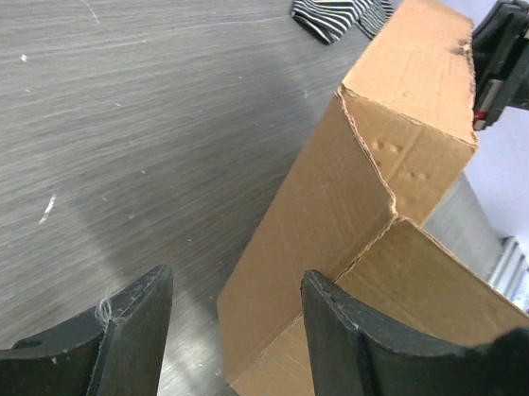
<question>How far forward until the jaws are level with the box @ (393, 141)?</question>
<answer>3.9cm.</answer>
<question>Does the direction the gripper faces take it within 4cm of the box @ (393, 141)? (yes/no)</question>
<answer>No.</answer>
